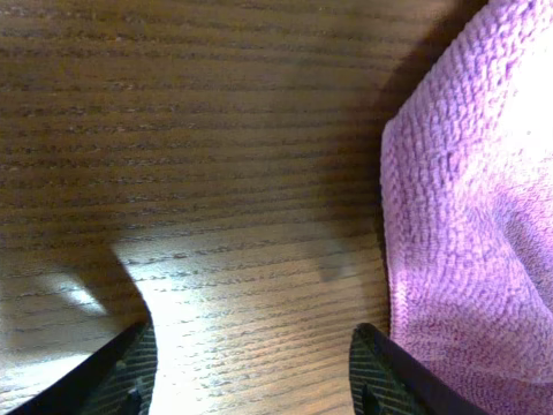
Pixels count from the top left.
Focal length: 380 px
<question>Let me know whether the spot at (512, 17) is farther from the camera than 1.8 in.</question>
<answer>yes</answer>
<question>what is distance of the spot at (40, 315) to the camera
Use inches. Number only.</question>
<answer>3.1</answer>
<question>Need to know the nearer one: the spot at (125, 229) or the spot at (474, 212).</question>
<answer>spot at (125, 229)</answer>
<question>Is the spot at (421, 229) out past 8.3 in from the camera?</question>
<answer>no</answer>
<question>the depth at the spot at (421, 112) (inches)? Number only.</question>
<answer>3.7</answer>
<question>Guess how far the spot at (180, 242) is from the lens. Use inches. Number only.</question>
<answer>3.4</answer>
